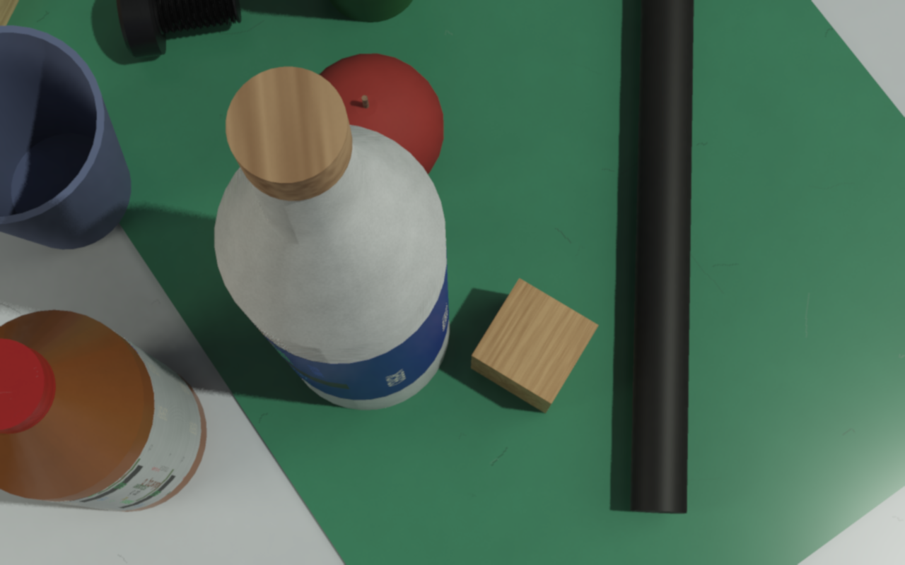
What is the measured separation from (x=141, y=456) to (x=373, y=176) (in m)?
0.174

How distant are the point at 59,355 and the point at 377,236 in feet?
0.450

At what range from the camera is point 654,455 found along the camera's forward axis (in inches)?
23.39

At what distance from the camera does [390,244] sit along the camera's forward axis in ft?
1.363

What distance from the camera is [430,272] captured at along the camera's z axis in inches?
17.39

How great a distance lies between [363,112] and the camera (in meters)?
0.588

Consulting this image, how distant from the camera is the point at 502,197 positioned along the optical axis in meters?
0.643

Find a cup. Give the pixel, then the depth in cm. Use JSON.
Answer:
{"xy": [56, 145], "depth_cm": 64.5}

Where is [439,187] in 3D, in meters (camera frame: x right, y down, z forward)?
(-0.006, -0.045, 0.644)

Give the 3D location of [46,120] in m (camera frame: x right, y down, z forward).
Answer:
(-0.188, -0.075, 0.631)

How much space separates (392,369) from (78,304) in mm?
194

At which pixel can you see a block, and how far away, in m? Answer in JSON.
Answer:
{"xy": [532, 345], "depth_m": 0.589}

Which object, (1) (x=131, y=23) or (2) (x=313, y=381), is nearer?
(2) (x=313, y=381)

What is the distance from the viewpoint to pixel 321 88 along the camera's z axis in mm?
338

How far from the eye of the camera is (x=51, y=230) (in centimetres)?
57.7

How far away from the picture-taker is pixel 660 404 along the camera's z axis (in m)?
0.598

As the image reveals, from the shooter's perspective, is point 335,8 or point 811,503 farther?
point 335,8

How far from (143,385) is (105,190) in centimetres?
11.9

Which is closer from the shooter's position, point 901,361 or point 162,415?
point 162,415
